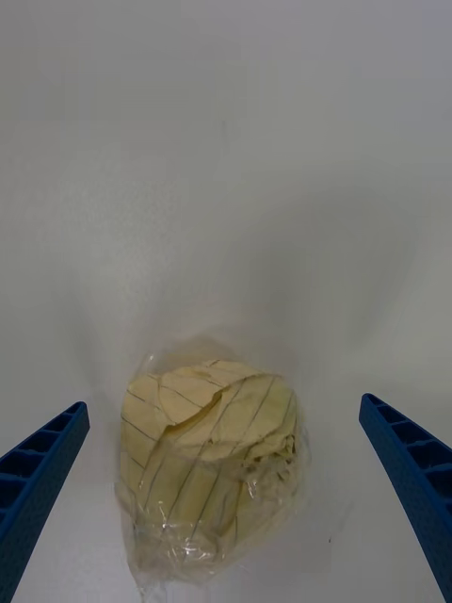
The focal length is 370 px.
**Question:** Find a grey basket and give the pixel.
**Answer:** no grey basket visible

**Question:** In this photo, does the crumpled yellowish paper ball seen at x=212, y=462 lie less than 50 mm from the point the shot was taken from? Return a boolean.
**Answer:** false

